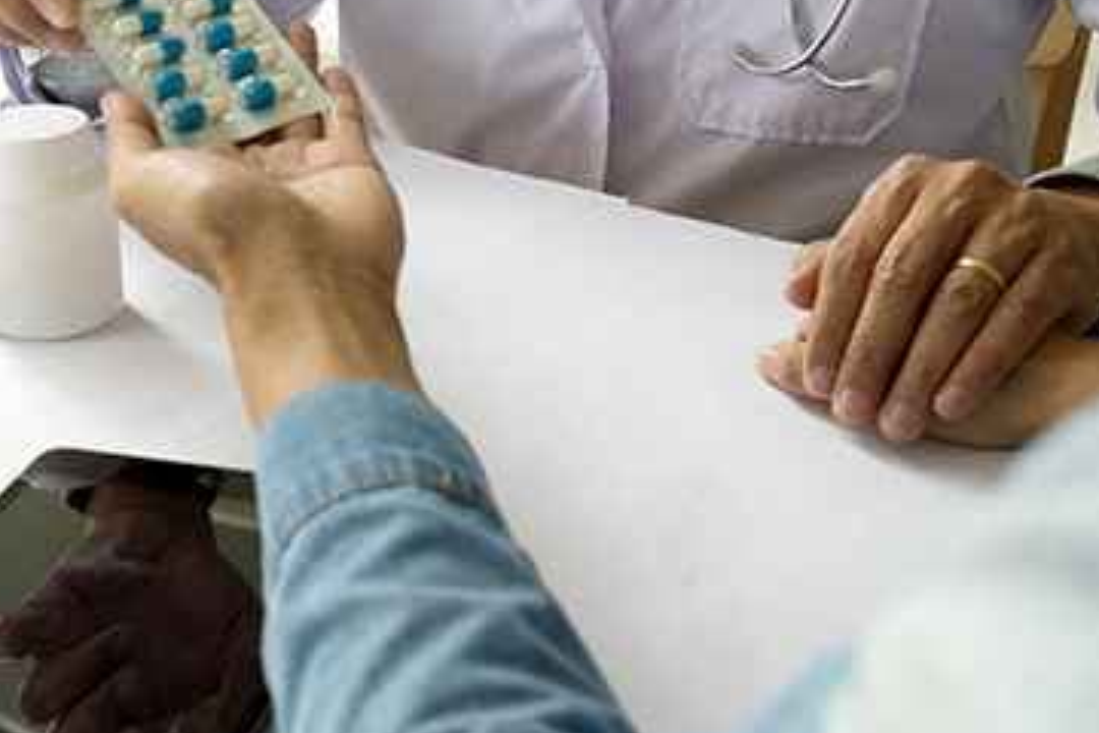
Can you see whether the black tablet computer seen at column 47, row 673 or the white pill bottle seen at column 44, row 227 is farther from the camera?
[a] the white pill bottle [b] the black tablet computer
[a]
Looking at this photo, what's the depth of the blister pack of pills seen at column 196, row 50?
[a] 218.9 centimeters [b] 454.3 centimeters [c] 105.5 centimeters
[c]
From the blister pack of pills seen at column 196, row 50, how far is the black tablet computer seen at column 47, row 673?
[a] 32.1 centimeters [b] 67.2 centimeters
[a]
